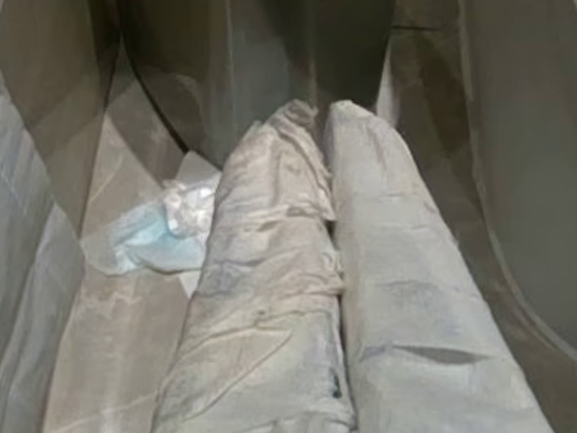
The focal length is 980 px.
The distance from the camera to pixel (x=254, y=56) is 689 mm.
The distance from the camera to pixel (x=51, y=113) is 727 mm.
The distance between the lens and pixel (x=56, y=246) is 414 mm.
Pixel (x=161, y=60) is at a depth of 782 mm.
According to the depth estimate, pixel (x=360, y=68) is 771 mm from the camera.
